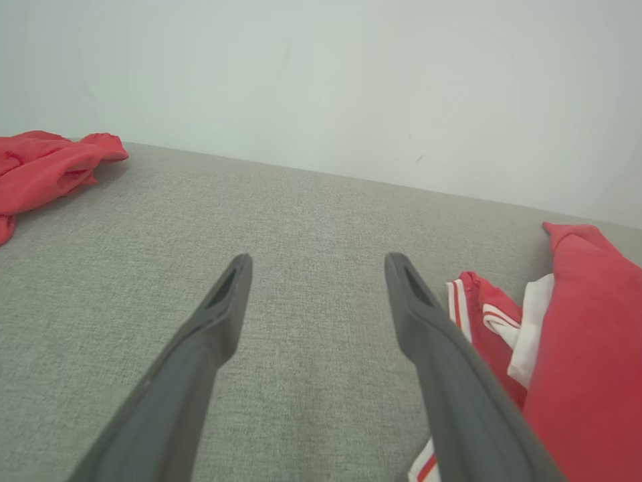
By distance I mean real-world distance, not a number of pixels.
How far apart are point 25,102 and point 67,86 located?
0.085 meters

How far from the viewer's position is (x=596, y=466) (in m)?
0.149

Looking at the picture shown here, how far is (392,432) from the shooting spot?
16.9cm

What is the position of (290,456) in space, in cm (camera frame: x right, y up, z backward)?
(-1.5, -10.6, -15.2)

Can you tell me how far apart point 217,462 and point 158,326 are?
3.42 inches

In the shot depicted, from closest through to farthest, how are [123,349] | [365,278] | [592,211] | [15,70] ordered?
[123,349] → [365,278] → [15,70] → [592,211]

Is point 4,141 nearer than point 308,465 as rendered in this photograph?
No

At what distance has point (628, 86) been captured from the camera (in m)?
0.592

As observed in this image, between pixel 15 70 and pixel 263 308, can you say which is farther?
pixel 15 70

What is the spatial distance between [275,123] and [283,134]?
2.3cm

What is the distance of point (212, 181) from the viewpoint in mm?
357

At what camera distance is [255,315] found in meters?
0.210

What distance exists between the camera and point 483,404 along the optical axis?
59 mm

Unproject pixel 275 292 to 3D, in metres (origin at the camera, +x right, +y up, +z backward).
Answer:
(-0.032, -0.037, -0.229)

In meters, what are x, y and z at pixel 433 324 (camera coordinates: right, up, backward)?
(0.027, -0.020, -0.077)

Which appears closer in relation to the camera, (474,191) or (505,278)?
(505,278)

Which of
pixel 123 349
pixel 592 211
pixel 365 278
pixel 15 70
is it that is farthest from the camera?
pixel 592 211

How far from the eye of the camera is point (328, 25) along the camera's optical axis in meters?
0.518

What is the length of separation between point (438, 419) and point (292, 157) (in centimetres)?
59.2

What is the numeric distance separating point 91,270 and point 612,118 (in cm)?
86.9

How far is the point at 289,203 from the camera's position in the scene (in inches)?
13.46

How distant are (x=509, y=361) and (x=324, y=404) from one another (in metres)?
0.119

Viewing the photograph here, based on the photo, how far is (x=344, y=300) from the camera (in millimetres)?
235
